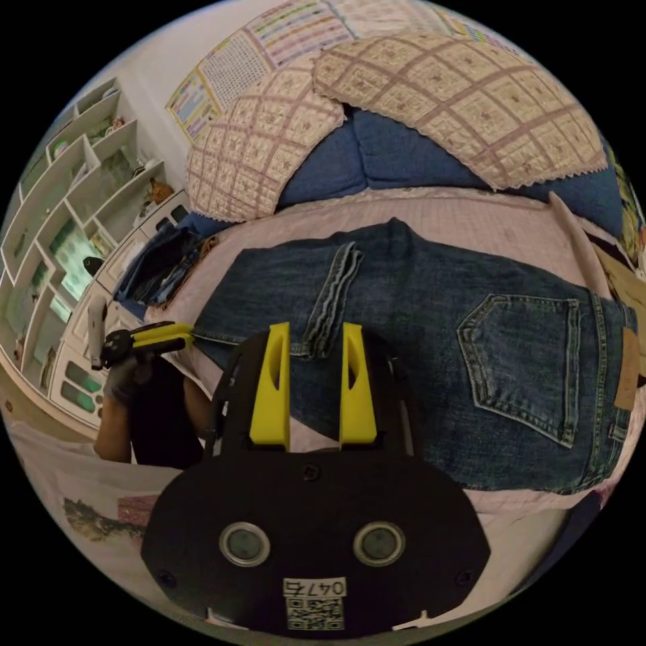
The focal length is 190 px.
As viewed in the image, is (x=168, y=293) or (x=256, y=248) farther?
(x=168, y=293)

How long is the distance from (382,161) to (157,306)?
53.52 inches

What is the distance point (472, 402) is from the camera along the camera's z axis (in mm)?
194

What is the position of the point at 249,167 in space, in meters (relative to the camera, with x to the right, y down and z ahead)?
(-0.395, -0.827, 0.729)

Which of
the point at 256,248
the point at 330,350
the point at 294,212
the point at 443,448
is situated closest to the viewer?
the point at 443,448

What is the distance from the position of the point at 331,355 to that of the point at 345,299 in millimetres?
121

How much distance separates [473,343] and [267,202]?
1048mm

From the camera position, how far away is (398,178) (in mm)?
575

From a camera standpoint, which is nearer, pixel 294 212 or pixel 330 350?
pixel 330 350

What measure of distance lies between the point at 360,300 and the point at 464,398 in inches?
9.68

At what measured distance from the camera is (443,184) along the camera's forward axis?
0.511m

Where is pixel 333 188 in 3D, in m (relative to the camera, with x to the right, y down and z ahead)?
(0.039, -0.616, 0.714)

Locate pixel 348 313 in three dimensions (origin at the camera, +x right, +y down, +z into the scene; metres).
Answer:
(0.044, -0.022, 0.351)

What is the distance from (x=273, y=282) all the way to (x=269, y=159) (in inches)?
27.56

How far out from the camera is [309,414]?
284mm

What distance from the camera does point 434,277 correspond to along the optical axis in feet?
1.066

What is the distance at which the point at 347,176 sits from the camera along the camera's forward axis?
0.670 metres

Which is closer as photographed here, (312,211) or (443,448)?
(443,448)

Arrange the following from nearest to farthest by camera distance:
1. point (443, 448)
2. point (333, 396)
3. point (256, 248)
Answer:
point (443, 448) < point (333, 396) < point (256, 248)

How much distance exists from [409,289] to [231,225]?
1276 mm

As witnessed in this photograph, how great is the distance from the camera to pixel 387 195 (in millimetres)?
618

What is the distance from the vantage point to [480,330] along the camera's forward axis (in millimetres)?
230

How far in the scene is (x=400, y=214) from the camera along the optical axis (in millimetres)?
498
